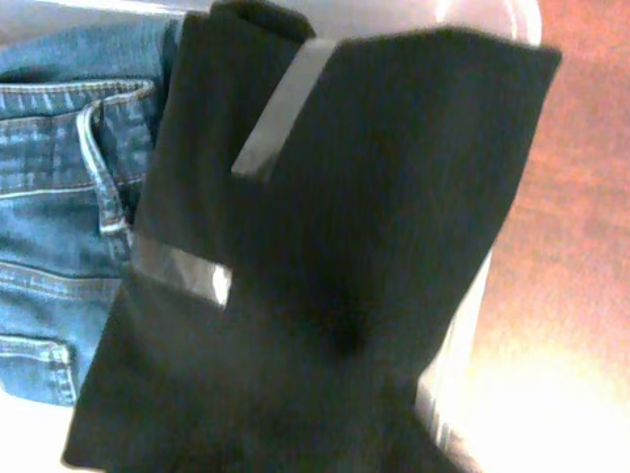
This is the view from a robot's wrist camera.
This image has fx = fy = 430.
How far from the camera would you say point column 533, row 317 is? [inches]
11 inches

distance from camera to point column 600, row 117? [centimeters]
27 centimeters

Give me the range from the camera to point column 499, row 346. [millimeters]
288 millimeters

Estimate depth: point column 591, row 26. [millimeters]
269 millimeters

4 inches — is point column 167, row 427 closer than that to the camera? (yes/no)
no

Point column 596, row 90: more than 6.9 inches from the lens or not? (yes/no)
yes

